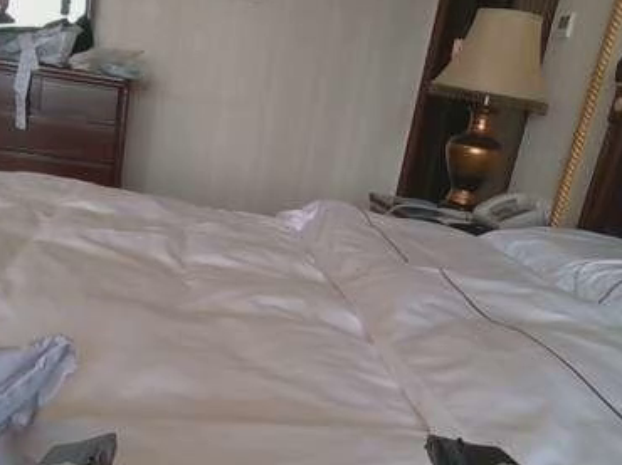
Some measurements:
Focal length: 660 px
Camera-to-surface at (x=175, y=141) range (metres)? Just the number.

3.68

depth of the surface at (x=152, y=250)
(in metres) Just the number.

1.23

Range to the surface at (x=441, y=133) (metres)? Just the number.

3.86

